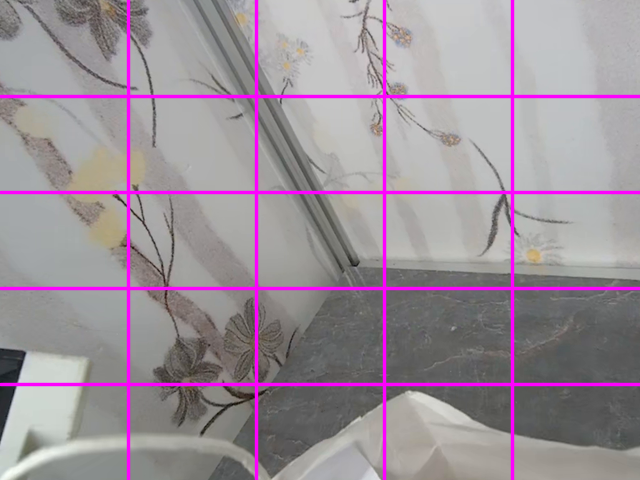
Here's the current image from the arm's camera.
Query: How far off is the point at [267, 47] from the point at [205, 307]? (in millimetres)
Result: About 328mm
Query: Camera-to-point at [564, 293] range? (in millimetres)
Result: About 540mm
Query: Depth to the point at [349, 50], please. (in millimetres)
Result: About 585mm
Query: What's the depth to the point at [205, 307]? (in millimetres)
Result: About 650mm
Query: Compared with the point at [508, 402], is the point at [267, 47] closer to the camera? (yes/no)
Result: No
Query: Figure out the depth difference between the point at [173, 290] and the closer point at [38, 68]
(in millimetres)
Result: About 107mm
